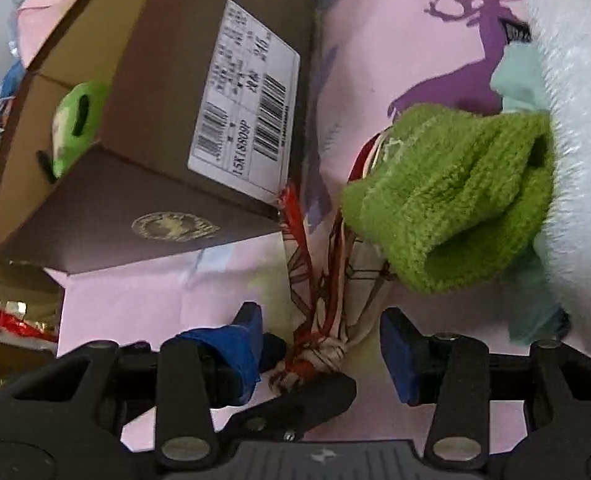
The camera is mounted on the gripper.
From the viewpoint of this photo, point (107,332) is 35.0 cm away.
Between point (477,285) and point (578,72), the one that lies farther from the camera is point (477,285).
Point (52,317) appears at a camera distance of 144.7 cm.
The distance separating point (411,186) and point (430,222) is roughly 1.9 cm.
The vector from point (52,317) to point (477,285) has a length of 160.1 cm.
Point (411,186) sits 13.4 cm from the camera.
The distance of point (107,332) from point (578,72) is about 36.0 cm.
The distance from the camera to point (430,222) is 11.9 cm.
